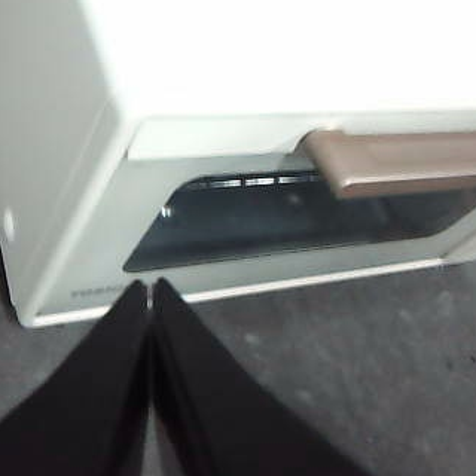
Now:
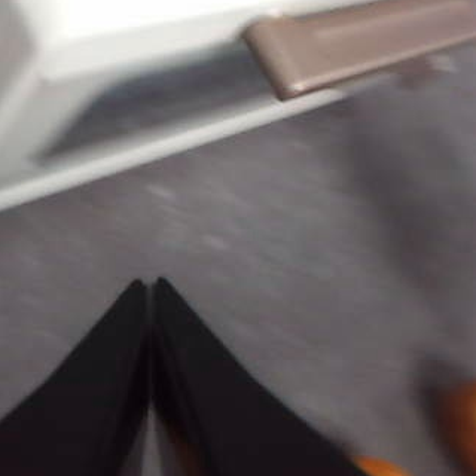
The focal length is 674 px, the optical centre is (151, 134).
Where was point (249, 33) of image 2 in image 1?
[306, 139]
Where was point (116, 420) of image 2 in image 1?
on the gripper
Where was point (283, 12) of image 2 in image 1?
[342, 129]
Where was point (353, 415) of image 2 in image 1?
out of view
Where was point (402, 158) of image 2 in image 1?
out of view
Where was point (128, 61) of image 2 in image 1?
[205, 153]
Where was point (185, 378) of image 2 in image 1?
on the gripper
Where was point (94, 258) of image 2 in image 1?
hidden
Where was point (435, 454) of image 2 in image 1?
out of view
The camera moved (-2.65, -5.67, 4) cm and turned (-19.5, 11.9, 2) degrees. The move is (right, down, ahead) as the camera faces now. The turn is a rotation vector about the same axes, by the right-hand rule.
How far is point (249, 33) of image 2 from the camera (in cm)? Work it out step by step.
Match in image 1: (306, 139)
Lens distortion: small
With the camera's turn undone = (306, 139) rotated by (19.5, -11.9, -2) degrees = (163, -100)
Shift in y = -100 - 33 = -133 px
Pixels from centre = -100 - 134 = -234 px
Depth = (focal length × move down - pixels from centre × move ahead) / shift = (674 × (-5.67) - (-234) × 4) / (-133) = (-3821.58 - (-936)) / (-133) = -2885.58 / (-133) = 21.7 cm
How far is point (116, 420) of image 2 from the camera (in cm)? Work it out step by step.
Match in image 1: it moves with the camera, so can't triangulate
Estimated depth ≈ 8.8 cm
